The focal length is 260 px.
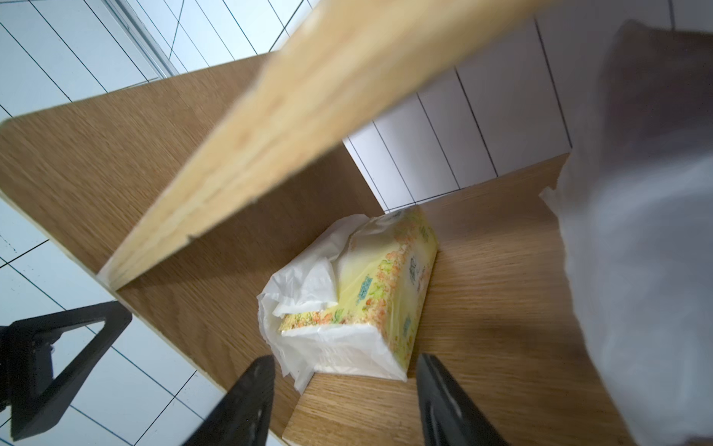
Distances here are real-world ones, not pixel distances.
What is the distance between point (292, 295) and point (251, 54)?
462 mm

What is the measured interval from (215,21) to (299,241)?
0.474 meters

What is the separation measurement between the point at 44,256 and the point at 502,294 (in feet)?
2.144

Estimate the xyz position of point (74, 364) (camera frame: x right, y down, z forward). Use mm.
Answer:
(-163, 76, 141)

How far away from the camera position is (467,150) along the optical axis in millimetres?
358

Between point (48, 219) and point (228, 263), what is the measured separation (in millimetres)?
90

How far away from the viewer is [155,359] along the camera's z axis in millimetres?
487

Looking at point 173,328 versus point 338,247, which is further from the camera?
point 338,247

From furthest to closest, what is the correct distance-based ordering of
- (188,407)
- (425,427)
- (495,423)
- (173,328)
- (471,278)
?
(188,407) > (471,278) > (173,328) > (495,423) > (425,427)

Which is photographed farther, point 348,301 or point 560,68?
point 560,68

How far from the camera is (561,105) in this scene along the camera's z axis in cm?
27.9

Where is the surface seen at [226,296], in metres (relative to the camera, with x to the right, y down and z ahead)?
(-0.091, 0.048, 0.176)

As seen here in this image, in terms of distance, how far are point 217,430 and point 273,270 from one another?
14.9 centimetres

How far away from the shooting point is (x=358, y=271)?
182 mm

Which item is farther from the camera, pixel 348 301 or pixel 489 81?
pixel 489 81

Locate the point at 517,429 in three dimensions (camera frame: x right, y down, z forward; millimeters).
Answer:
(73, 88, 119)

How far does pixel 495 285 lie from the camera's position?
7.16 inches

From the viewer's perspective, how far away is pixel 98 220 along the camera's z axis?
5.11 inches

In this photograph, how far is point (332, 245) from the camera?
0.212 m

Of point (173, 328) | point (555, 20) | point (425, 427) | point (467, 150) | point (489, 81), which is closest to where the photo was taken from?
point (425, 427)

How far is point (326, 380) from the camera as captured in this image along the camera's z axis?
19.8 cm

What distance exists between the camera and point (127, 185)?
0.142 m

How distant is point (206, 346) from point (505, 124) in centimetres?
36.8
